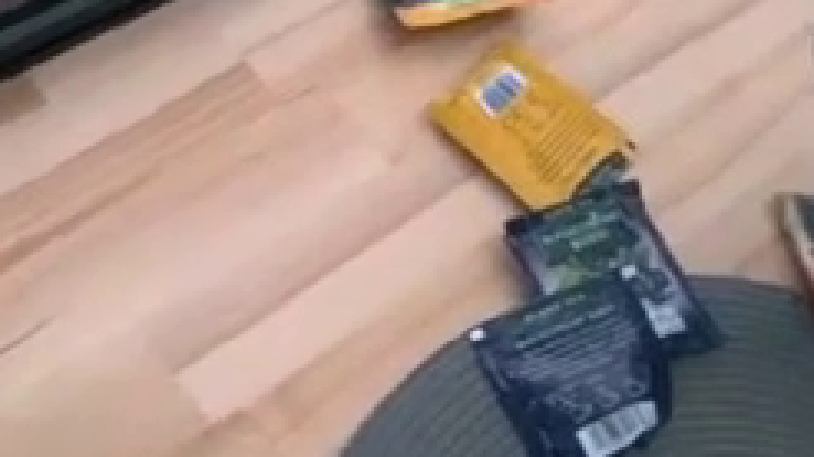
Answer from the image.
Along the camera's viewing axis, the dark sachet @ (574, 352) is 38.9 centimeters out.
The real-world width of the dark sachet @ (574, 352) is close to 6.1 centimeters.
